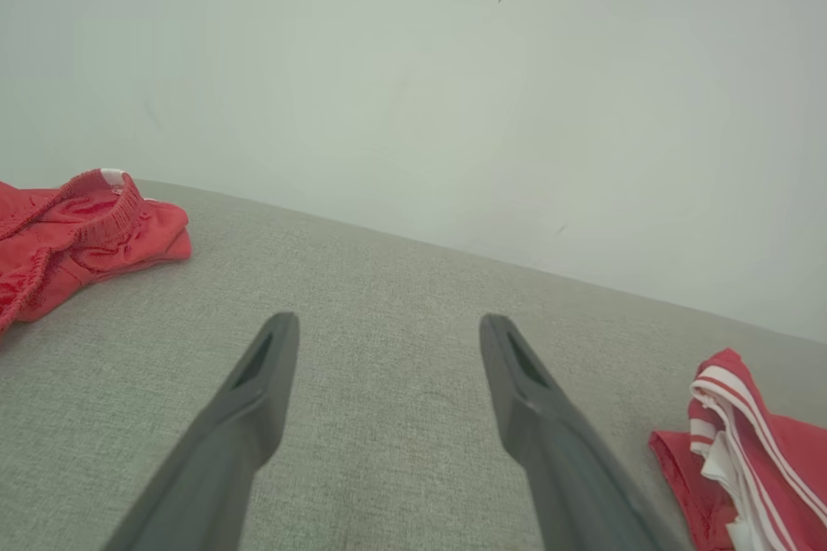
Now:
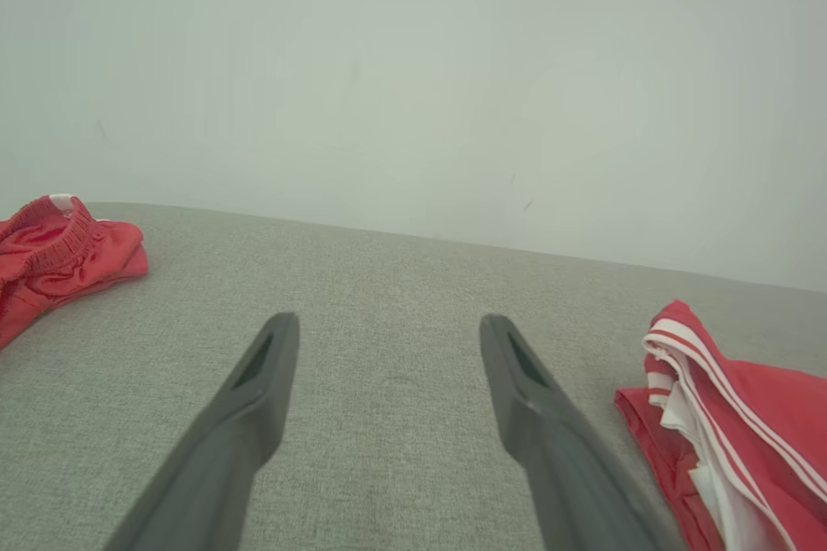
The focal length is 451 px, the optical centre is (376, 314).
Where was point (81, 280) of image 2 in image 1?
[125, 257]
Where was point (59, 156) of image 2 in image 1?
[103, 128]
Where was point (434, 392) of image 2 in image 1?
[470, 412]
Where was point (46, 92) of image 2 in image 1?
[98, 64]
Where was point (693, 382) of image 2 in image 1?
[738, 434]
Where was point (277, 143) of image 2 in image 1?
[320, 139]
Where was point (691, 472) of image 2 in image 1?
[728, 526]
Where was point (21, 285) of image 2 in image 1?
[67, 256]
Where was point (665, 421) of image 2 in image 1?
[706, 471]
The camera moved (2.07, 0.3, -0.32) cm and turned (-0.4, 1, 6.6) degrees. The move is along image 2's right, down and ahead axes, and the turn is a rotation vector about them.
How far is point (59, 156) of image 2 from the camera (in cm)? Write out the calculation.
Match in image 1: (103, 128)
Lens distortion: too large to triangulate
Depth: about 59.5 cm
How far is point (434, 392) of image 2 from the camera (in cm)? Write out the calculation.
Match in image 1: (470, 412)
Lens distortion: small
With the camera's turn undone = (470, 412) rotated by (0.4, -1, -6.6) degrees = (472, 397)
Parallax in x = 472 - 434 = 38 px
Pixels from centre = 472 - 376 = 96 px
Depth = (focal length * move right - pixels from centre * move ahead) / parallax = (451 * 2.07 - 96 * (-0.32)) / 38 = (933.57 - (-30.72)) / 38 = 964.29 / 38 = 25.4 cm
